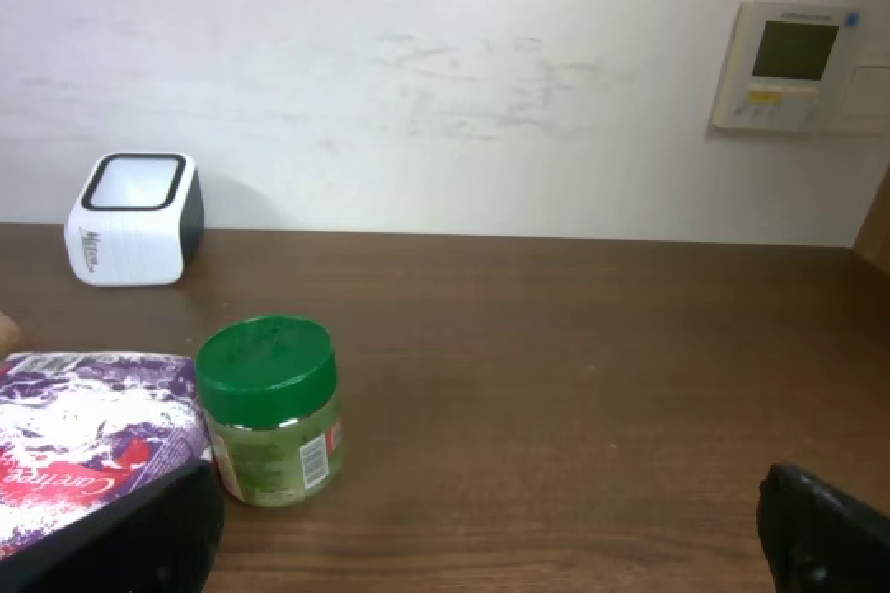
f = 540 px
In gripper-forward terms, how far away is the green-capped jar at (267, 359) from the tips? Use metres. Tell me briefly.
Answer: Roughly 0.155 m.
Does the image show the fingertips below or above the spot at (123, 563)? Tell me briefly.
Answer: The fingertips appear above the spot at (123, 563) in the image.
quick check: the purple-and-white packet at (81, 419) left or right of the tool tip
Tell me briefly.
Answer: The purple-and-white packet at (81, 419)? left.
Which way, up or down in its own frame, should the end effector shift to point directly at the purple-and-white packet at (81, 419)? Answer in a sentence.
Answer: It's down in the gripper's frame.
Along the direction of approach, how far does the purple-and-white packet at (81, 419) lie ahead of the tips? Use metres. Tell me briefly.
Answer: 0.129 m along the approach axis.
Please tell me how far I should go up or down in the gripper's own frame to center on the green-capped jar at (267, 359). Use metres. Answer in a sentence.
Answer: It's 0.069 m down.
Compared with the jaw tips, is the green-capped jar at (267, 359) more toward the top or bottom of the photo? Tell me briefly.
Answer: The green-capped jar at (267, 359) is nearer the top of the photo than the jaw tips.
